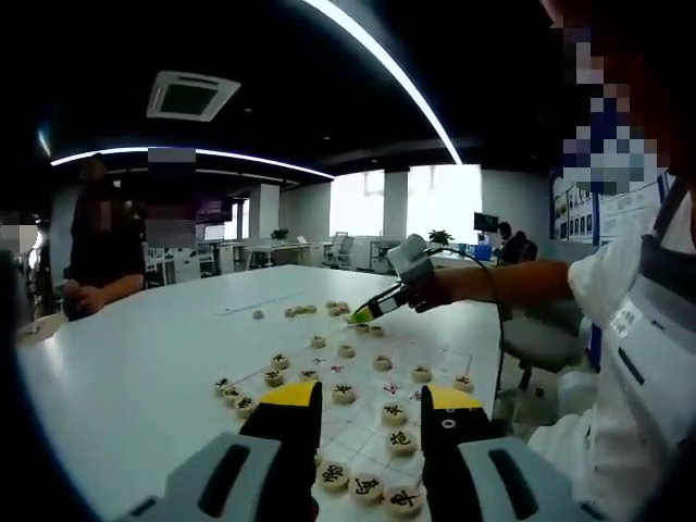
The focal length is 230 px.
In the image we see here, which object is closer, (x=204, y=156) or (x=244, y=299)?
(x=244, y=299)

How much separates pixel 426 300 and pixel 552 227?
4453 mm

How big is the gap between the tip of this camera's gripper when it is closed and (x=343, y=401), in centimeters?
14.1

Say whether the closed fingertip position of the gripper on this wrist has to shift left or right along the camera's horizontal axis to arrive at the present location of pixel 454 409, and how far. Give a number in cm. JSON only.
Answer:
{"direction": "right", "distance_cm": 4.1}

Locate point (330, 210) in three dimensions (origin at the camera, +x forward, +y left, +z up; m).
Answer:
(6.059, 0.919, 1.863)

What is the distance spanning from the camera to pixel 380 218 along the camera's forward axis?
5332 mm

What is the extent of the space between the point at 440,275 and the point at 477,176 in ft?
15.267

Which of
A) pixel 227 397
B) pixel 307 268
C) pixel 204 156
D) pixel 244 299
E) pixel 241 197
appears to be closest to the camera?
pixel 227 397

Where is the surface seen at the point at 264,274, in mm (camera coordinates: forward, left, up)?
(1034, 475, 19)

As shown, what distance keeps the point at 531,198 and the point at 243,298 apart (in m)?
4.869

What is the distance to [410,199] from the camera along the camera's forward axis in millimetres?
4813

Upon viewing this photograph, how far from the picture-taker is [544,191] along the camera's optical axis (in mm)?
3220

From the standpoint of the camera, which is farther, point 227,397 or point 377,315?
point 377,315

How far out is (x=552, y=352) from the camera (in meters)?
0.646

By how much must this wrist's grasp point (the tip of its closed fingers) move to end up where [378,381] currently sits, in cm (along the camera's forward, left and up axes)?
(15.5, -2.3, -8.4)

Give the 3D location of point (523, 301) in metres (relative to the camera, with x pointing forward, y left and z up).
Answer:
(0.365, -0.310, -0.045)

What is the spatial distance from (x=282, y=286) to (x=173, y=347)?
1.696 ft

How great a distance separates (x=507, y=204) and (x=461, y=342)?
4.539 m

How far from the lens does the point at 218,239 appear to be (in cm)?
283.7

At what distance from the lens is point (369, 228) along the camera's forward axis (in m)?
5.518

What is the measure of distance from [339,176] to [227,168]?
3034 mm

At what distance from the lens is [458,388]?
245 millimetres

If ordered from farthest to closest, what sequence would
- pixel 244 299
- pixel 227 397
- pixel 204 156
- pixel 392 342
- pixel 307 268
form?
1. pixel 204 156
2. pixel 307 268
3. pixel 244 299
4. pixel 392 342
5. pixel 227 397

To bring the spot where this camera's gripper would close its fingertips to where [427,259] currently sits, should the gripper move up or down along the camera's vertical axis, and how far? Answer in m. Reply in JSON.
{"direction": "up", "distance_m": 0.084}

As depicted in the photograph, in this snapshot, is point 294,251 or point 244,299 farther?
point 294,251

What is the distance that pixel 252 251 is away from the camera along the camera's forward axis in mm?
4185

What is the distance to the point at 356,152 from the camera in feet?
14.537
